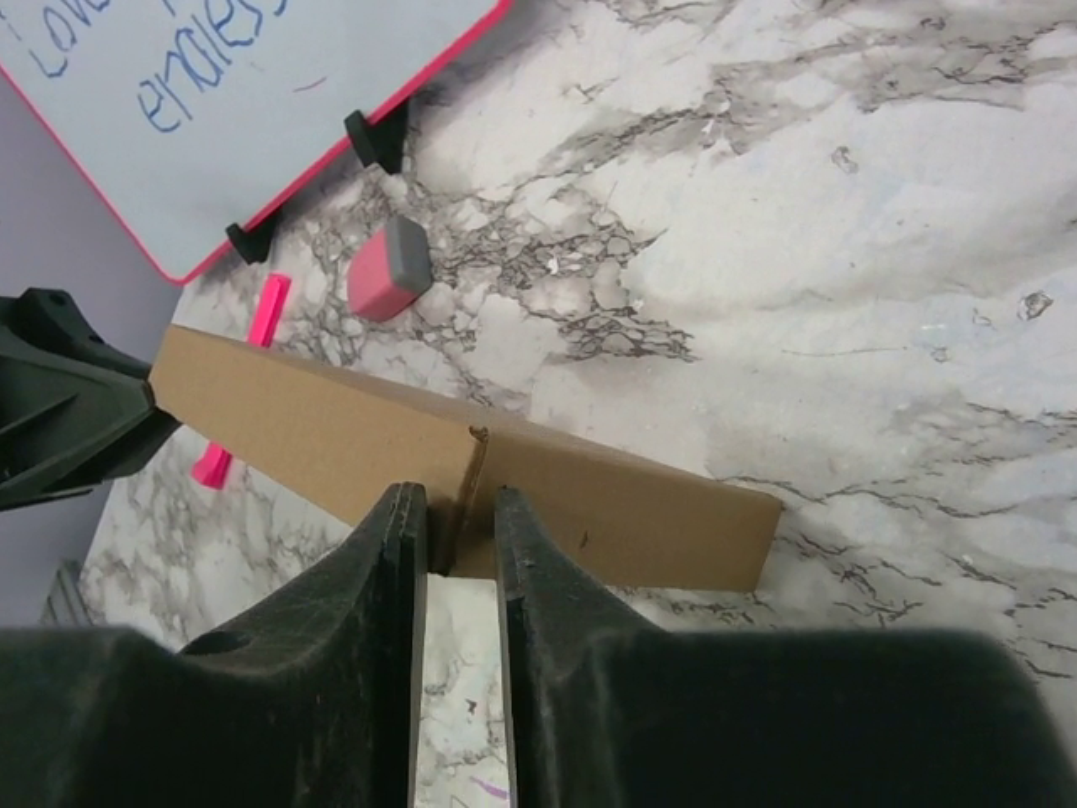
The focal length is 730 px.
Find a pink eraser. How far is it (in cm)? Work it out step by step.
Location: (387, 276)
Opposite edges: (352, 310), (425, 237)
Size in the image = sqrt((425 - 352)^2 + (310 - 237)^2) = 103 px
True size: about 5.7 cm
Distance from the camera = focal length * true size / size in the image = 730 * 5.7 / 103 = 40.4 cm
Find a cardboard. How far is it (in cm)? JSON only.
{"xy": [349, 433], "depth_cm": 17.7}
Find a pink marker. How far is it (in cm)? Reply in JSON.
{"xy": [209, 470], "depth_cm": 51.1}
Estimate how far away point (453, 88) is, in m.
0.426
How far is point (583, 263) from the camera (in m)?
0.318
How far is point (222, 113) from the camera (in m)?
0.482
